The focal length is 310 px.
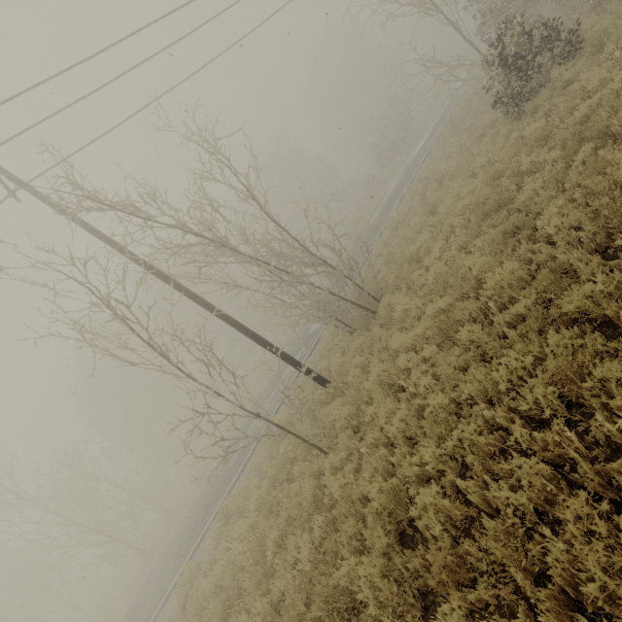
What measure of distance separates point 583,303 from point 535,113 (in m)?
9.08

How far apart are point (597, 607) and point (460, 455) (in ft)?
6.87

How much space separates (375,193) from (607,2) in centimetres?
2386

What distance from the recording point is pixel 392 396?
22.7 feet

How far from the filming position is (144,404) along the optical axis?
107ft

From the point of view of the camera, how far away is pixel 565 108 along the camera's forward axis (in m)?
8.05

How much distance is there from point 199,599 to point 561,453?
34.0 ft

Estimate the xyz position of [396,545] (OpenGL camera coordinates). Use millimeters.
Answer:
(1302, -3594, -4762)

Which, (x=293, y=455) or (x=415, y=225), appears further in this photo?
(x=415, y=225)

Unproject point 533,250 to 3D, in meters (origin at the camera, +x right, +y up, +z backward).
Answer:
(4.40, 1.20, -6.16)

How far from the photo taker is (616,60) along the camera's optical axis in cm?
682

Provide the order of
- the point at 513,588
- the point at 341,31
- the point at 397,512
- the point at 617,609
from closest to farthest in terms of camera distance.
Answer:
the point at 617,609, the point at 513,588, the point at 397,512, the point at 341,31

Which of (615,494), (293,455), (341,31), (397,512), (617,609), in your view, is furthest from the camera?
(341,31)

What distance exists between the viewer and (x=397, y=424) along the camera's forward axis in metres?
5.89

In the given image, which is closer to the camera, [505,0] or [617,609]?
[617,609]

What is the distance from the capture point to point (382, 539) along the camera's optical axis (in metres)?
4.45

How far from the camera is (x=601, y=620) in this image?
106 inches

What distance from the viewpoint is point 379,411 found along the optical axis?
6.88 metres

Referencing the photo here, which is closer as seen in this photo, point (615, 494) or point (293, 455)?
point (615, 494)

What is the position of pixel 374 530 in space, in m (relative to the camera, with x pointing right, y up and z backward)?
(0.96, -3.31, -4.70)

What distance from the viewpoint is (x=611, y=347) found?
3.67 m
